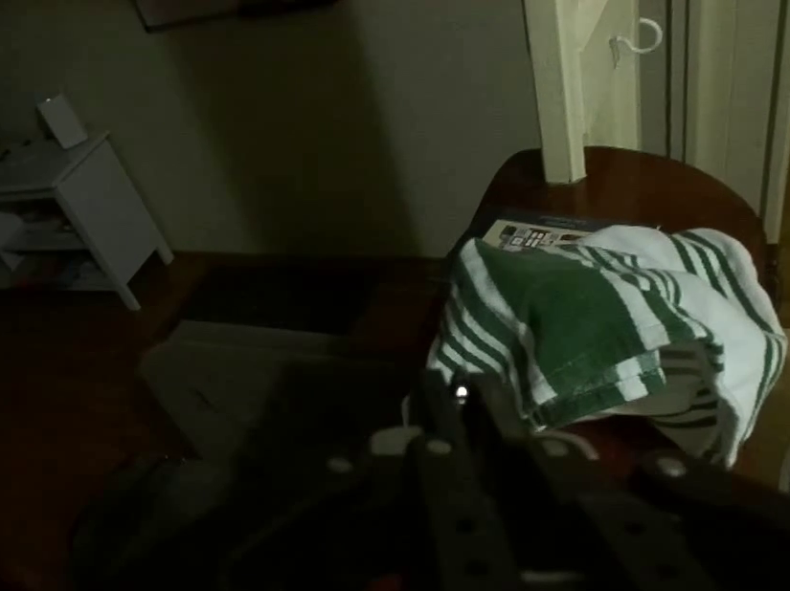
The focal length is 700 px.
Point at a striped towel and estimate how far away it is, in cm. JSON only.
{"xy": [618, 321], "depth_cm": 37.4}
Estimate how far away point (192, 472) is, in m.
1.45
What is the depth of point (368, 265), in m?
2.51
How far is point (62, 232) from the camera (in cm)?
275.4
